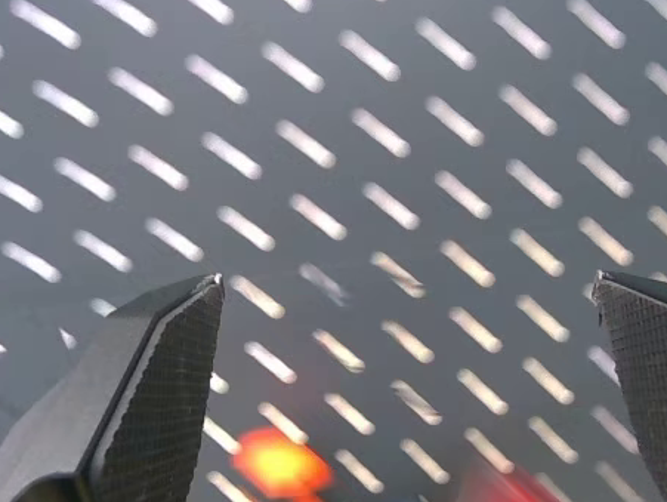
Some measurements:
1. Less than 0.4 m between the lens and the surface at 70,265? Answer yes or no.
yes
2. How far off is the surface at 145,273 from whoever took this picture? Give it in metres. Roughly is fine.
0.17
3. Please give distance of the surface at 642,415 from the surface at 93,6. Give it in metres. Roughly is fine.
0.17
